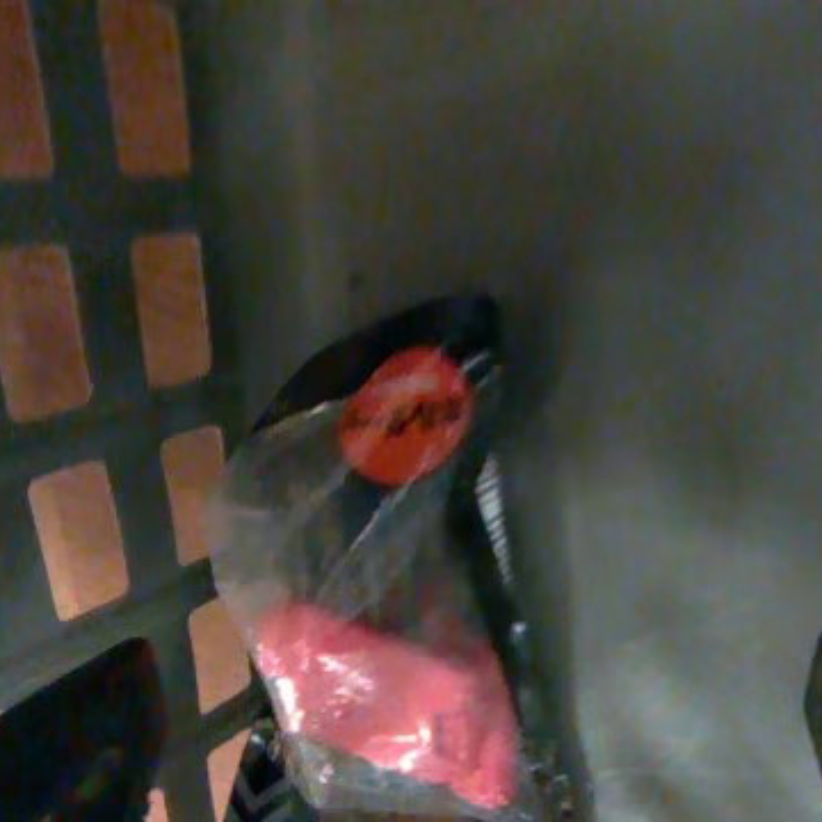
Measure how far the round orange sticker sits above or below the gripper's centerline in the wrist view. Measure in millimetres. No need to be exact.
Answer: up by 23
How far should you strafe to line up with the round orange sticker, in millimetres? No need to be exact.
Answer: left by 11
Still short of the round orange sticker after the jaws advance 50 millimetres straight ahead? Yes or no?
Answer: No.
